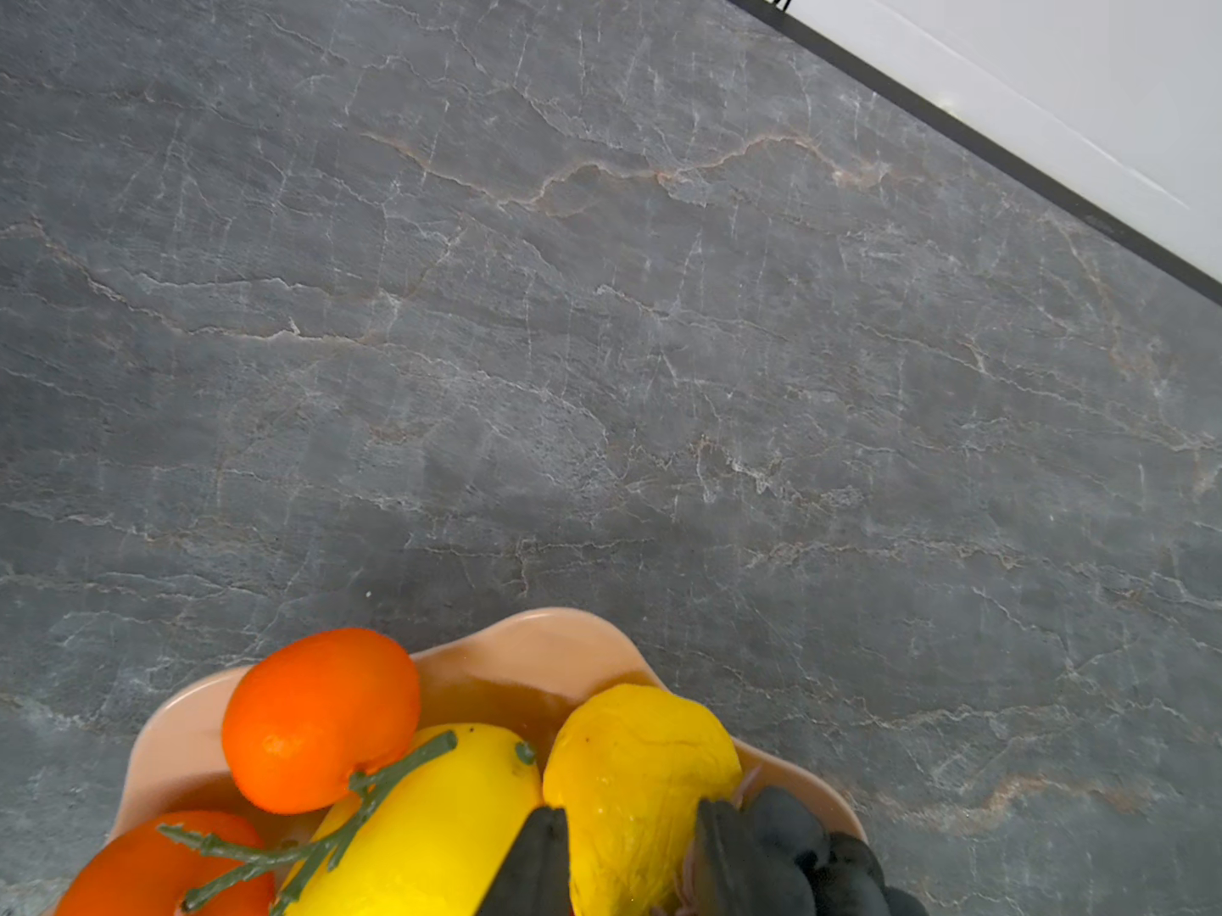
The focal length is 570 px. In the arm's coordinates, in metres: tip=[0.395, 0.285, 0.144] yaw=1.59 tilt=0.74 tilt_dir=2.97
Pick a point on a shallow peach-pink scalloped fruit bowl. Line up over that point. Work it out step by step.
Shallow peach-pink scalloped fruit bowl: pixel (521, 651)
Spot straight below the gripper: (588, 778)
Error right in the picture ≈ -0.017 m
Error up in the picture ≈ 0.028 m
Picture right, in the arm's axes = (cos(yaw), sin(yaw)) = (cos(1.59), sin(1.59)) = (-0.019, 1.000)
Picture up, in the arm's axes = (-sin(yaw), cos(yaw)) = (-1.000, -0.019)
Move = error right * picture right + error up * picture up = -0.017 * (-0.019, 1.000) + 0.028 * (-1.000, -0.019) = (-0.028, -0.018) m
New position = tip + move = (0.395, 0.285) + (-0.028, -0.018) = (0.367, 0.267) m
Length of the move = sqrt((-0.028)^2 + (-0.018)^2) = 0.033 m
Lined up already (within 0.02 m)? 0.033 >= 0.02, so no
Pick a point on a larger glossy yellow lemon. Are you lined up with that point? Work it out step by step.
Larger glossy yellow lemon: pixel (398, 880)
Spot straight below the gripper: (588, 778)
Error right in the picture ≈ -0.043 m
Error up in the picture ≈ -0.019 m
Picture right, in the arm's axes = (cos(yaw), sin(yaw)) = (cos(1.59), sin(1.59)) = (-0.019, 1.000)
Picture up, in the arm's axes = (-sin(yaw), cos(yaw)) = (-1.000, -0.019)
Move = error right * picture right + error up * picture up = -0.043 * (-0.019, 1.000) + (-0.019) * (-1.000, -0.019) = (0.020, -0.043) m
New position = tip + move = (0.395, 0.285) + (0.020, -0.043) = (0.415, 0.242) m
Length of the move = sqrt(0.020^2 + (-0.043)^2) = 0.047 m
Lined up (within 0.02 m)? 0.047 >= 0.02, so no
